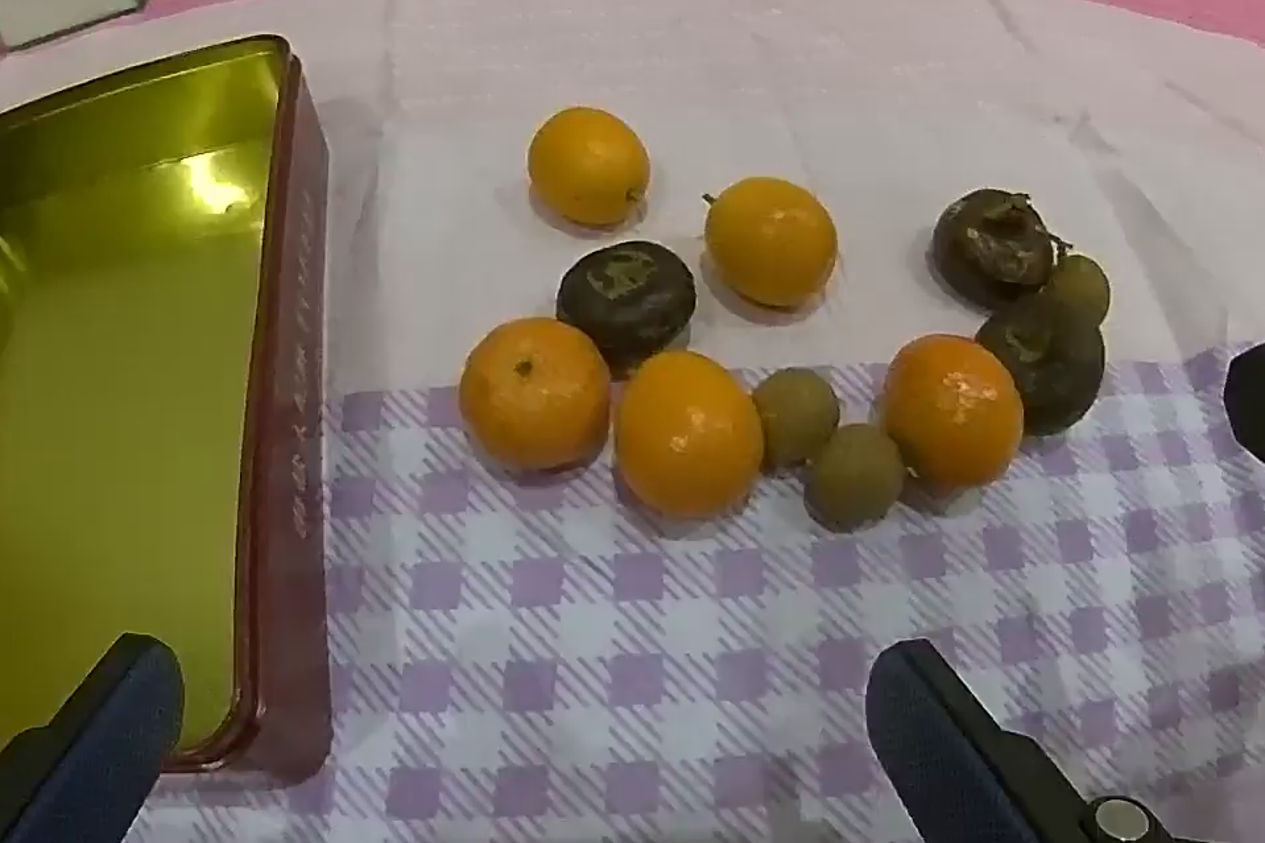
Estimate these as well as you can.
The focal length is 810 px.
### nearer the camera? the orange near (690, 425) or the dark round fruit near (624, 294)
orange

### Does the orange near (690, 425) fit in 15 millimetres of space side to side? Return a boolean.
false

